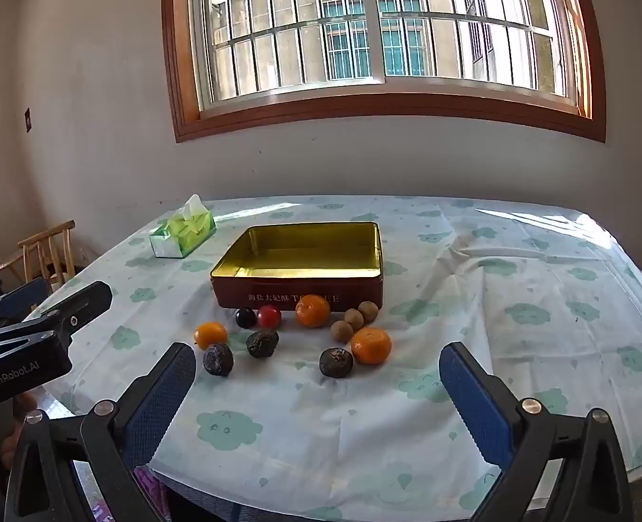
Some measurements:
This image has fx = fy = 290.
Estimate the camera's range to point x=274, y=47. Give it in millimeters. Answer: Roughly 906 mm
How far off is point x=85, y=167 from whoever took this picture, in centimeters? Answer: Roughly 120.1 cm
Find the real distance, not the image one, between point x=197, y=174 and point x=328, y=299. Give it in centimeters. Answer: Roughly 90.4 cm
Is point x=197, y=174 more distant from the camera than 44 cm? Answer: Yes
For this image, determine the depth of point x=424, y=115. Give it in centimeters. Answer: Roughly 70.9 cm
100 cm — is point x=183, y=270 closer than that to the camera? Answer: Yes
